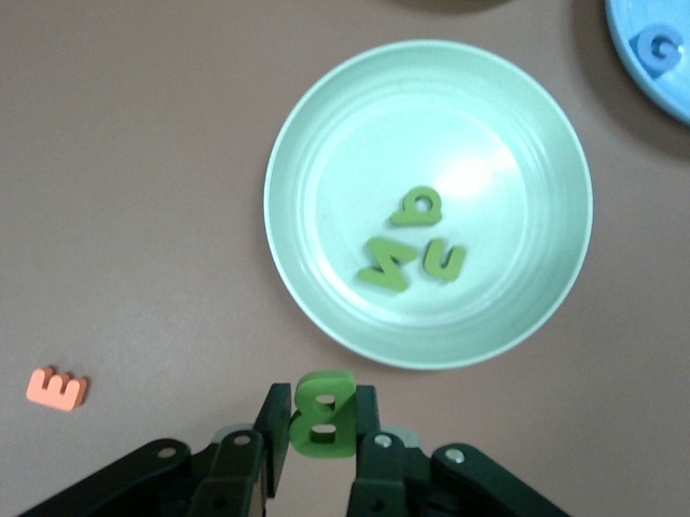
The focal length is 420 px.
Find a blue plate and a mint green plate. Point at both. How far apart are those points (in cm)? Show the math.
Blue plate: at (650, 29), depth ≈ 27.2 cm
Mint green plate: at (439, 115), depth ≈ 27.3 cm
Offset across the image ≈ 15.0 cm
Depth offset = 27.3 - 27.2 = 0.1 cm
Straight-line distance = √(offset across the image² + depth offset²) = √(15.0² + 0.1²) = 15.0 cm
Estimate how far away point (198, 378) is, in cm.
27.3
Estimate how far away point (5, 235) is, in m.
0.274
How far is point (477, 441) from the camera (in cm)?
27.3
